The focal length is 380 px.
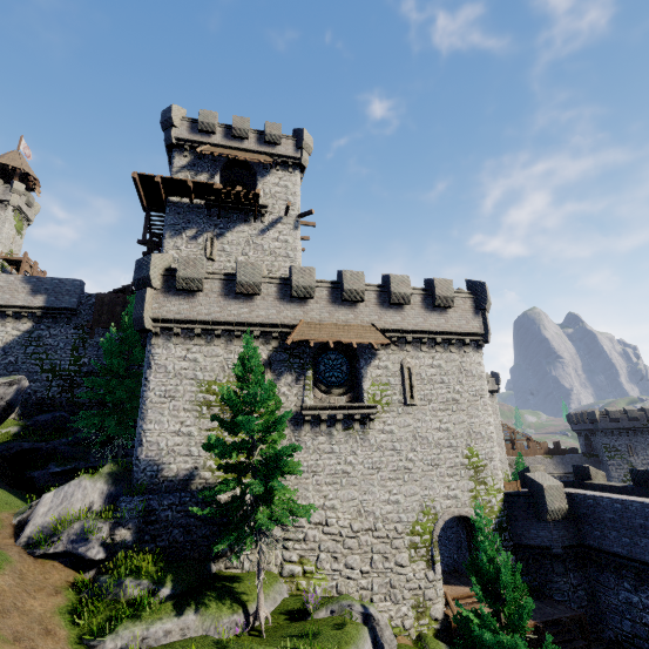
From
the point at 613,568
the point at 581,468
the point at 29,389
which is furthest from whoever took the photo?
the point at 29,389

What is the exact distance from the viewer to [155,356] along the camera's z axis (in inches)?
743

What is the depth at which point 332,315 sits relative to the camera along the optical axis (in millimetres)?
21519

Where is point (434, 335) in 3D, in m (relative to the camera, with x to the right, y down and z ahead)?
(6.82, 0.63, 23.02)

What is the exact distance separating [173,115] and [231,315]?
1854 cm

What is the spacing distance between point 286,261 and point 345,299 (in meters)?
8.37

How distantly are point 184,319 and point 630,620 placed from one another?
26.4 m

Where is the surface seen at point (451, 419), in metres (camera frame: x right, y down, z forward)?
(7.44, 5.53, 21.94)

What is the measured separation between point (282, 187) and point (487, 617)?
28484 mm

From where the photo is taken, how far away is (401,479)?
20.2 m

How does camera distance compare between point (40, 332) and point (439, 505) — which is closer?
point (439, 505)

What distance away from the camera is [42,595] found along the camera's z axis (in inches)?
509

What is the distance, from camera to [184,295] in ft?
64.7

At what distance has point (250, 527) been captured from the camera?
557 inches

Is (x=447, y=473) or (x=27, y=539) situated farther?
(x=447, y=473)

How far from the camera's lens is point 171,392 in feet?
61.0

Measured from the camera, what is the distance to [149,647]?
12150 millimetres

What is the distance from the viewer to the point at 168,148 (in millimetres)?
28744

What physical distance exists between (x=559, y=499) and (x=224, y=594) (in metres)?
17.4

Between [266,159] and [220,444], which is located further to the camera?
[266,159]

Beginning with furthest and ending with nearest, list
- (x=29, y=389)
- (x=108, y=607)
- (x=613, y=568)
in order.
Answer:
(x=29, y=389) → (x=613, y=568) → (x=108, y=607)

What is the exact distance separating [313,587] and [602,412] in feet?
238

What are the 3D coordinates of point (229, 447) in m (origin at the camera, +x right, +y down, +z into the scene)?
(-3.64, 4.73, 14.62)
